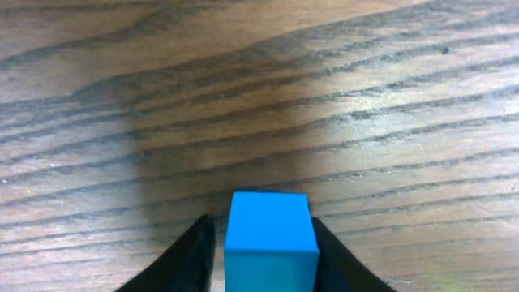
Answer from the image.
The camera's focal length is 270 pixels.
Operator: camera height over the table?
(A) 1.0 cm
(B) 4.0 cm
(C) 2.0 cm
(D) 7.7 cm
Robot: (D)
